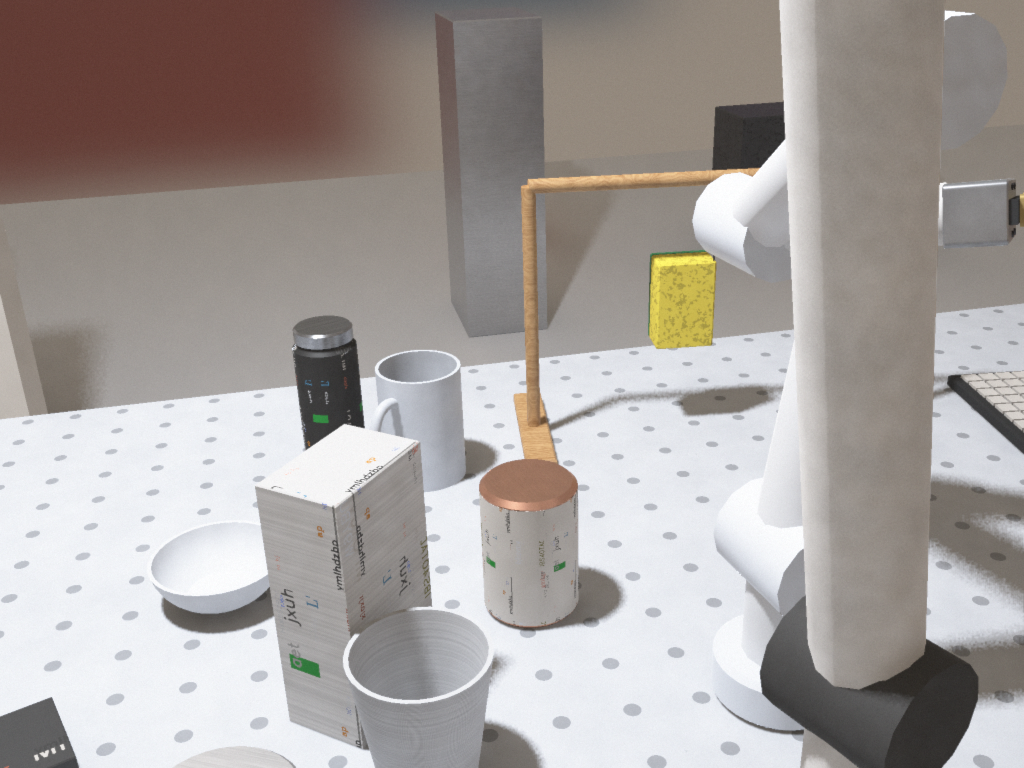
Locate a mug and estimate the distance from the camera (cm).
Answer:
(424, 411), 96.1 cm

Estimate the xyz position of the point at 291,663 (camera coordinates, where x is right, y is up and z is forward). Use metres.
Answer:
(-0.144, -0.183, 0.693)

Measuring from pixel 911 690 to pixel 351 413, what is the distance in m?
0.649

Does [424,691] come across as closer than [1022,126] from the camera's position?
Yes

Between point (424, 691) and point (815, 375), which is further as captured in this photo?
point (424, 691)

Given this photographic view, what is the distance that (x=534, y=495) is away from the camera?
0.767m

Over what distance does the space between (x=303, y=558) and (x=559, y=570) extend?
216 millimetres

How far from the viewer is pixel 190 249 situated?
4.120 meters

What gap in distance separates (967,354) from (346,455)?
87.0 cm

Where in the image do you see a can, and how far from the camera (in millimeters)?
(529, 542), 767 millimeters

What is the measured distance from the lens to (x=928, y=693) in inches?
17.77

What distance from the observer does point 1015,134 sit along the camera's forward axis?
5.599 meters

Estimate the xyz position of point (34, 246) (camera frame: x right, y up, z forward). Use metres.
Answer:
(-1.905, 0.549, 4.222)

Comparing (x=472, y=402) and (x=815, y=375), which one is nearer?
(x=815, y=375)

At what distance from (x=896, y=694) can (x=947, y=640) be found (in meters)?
0.365

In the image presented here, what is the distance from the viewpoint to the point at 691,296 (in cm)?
104.4

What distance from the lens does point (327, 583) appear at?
0.645 metres

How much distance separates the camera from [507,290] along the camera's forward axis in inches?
124.05

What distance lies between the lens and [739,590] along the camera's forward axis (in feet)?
2.752
